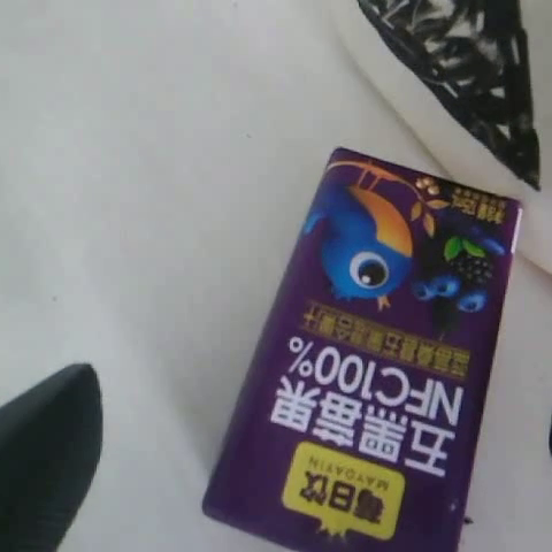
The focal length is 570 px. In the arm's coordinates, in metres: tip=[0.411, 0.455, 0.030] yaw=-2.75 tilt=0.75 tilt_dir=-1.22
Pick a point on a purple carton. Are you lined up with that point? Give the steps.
Purple carton: at (375, 357)
Spot straight below the gripper: (335, 402)
Offset right in the image ≈ 0.008 m
Offset up in the image ≈ 0.009 m
Image right, in the arm's axes = (cos(yaw), sin(yaw)) = (cos(-2.75), sin(-2.75)) = (-0.924, -0.382)
Image up, in the arm's axes = (-sin(yaw), cos(yaw)) = (0.382, -0.924)
Move = offset right × image right + offset up × image up = 0.008 × (-0.924, -0.382) + 0.009 × (0.382, -0.924) = (-0.004, -0.011) m
New position = tip + move = (0.411, 0.455) + (-0.004, -0.011) = (0.407, 0.444) m
Distance to move = √((-0.004)² + (-0.011)²) = 0.012 m
Lined up (within 0.02 m)? 0.012 < 0.02, so yes
